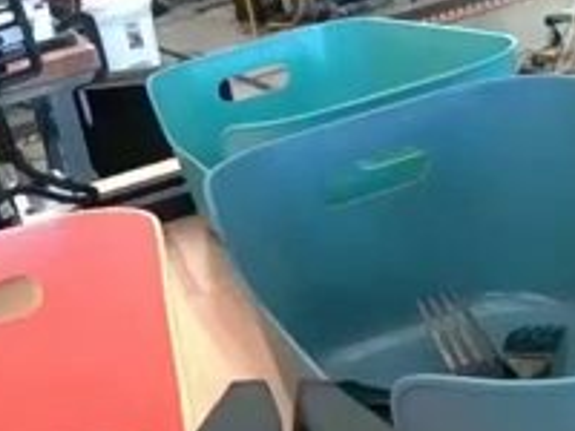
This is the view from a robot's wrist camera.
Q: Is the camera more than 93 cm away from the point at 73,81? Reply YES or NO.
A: YES
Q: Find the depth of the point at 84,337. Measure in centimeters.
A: 41.8
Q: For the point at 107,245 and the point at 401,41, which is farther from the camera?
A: point at 401,41
